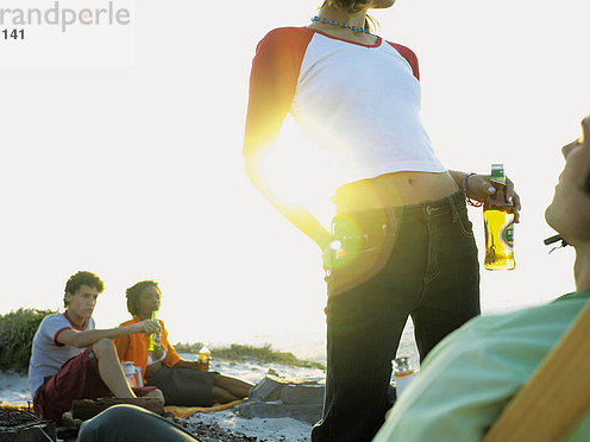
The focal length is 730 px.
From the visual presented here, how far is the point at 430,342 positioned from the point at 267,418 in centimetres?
512

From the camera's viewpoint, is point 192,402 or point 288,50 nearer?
point 288,50

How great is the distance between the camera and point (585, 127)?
1.23 metres

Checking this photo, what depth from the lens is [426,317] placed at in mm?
2399

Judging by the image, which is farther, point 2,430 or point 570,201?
point 2,430

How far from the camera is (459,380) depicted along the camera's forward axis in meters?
1.02

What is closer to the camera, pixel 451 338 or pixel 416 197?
pixel 451 338

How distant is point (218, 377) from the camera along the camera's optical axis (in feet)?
27.5

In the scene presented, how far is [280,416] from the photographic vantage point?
7.29 m

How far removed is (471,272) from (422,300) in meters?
0.20

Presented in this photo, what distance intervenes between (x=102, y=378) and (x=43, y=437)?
256 cm

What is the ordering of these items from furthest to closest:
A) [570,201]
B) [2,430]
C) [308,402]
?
[308,402] → [2,430] → [570,201]

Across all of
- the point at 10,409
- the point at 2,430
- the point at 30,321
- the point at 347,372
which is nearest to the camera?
the point at 347,372

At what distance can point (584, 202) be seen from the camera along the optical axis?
4.00 ft

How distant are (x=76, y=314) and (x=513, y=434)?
636 cm

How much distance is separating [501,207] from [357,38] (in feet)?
2.71

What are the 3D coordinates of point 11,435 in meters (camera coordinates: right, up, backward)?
(-1.33, -1.01, -3.45)

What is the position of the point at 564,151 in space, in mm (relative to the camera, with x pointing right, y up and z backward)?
(507, 131, -1356)

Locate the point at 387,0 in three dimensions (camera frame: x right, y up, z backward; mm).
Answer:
(330, 790, -2591)

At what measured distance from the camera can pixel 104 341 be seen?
6.23 meters

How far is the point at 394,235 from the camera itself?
2.28 metres

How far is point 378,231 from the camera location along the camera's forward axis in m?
2.28

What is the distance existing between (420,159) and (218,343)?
45.5ft
